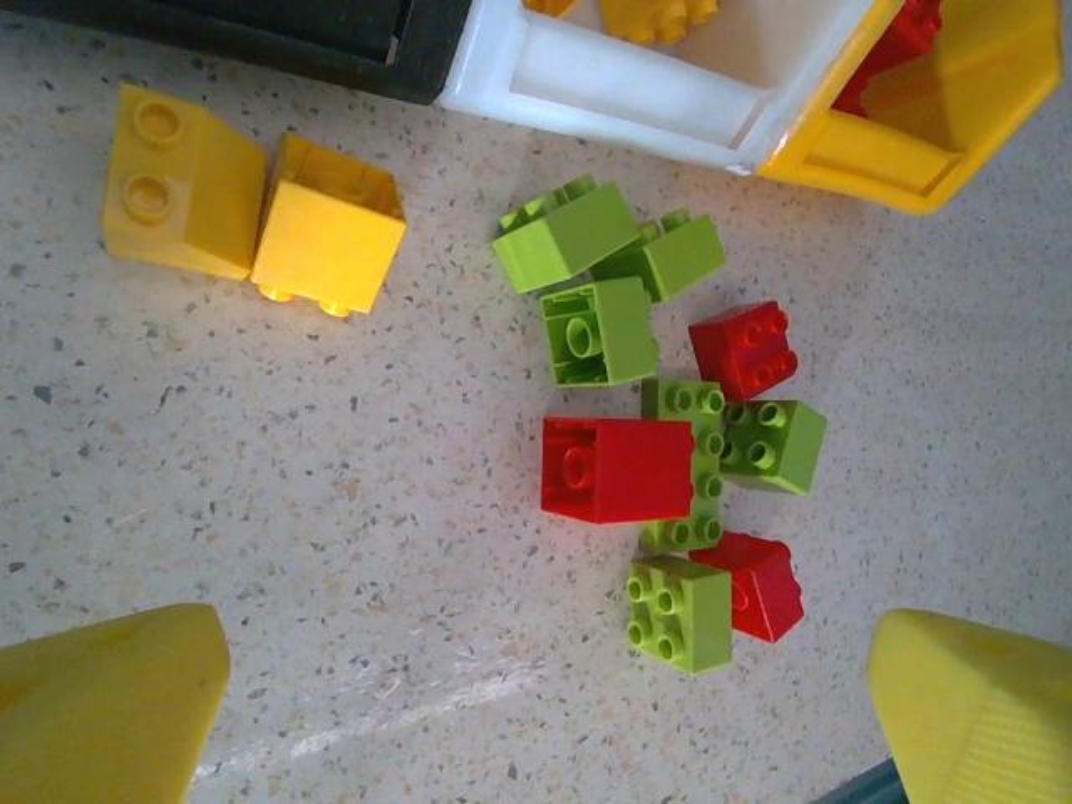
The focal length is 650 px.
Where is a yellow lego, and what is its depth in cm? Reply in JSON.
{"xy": [185, 193], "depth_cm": 14.1}
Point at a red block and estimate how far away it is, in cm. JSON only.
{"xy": [612, 469], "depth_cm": 19.8}
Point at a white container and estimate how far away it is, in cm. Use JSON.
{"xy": [712, 99], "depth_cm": 20.7}
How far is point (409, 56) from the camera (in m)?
0.159
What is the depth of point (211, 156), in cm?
14.6
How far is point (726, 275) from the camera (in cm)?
26.7
